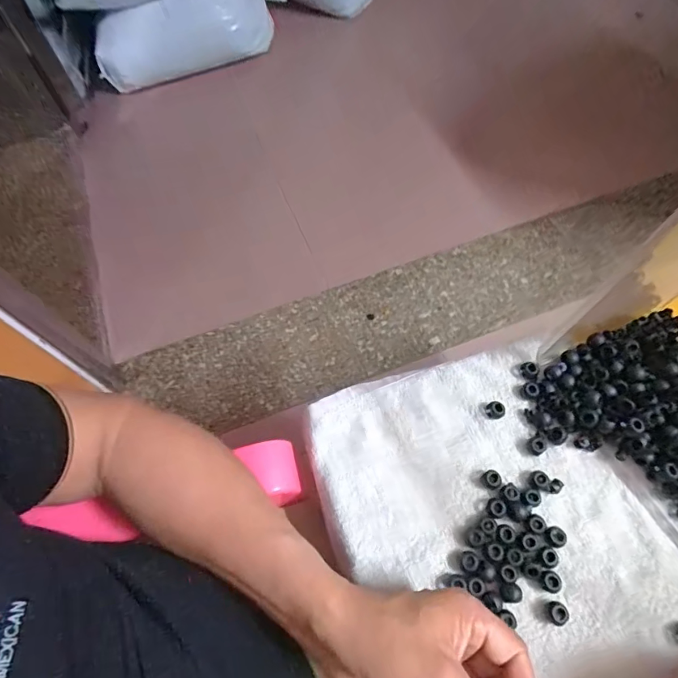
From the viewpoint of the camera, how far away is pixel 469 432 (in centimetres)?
39.7

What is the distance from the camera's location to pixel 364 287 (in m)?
1.061

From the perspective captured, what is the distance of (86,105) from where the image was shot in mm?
1284

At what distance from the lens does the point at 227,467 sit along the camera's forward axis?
0.337m

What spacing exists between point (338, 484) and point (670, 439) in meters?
0.271

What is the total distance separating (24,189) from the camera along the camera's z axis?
1.143 m

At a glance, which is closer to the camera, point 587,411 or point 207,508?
point 207,508

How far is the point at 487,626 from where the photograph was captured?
282 mm

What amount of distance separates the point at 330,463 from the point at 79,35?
1.165 m

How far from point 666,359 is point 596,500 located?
0.139 metres

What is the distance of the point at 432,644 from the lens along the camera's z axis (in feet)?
0.860

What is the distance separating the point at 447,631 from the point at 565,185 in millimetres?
1153

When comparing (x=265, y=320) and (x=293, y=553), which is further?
(x=265, y=320)

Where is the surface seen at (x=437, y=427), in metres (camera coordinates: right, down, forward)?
(0.088, 0.079, 0.399)

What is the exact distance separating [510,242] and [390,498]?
34.06 inches

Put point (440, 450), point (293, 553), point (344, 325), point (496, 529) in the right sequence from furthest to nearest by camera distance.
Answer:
point (344, 325), point (440, 450), point (496, 529), point (293, 553)

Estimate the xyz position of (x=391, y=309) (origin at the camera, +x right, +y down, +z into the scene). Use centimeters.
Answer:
(12.2, -6.9, 103.9)

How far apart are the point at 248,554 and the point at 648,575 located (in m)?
0.303

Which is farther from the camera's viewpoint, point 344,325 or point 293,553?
point 344,325

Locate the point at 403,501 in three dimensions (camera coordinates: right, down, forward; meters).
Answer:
(0.054, 0.135, 0.371)

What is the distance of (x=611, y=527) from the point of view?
1.173 ft

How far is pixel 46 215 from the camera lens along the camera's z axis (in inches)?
43.82

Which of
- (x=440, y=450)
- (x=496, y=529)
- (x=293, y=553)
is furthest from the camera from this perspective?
(x=440, y=450)
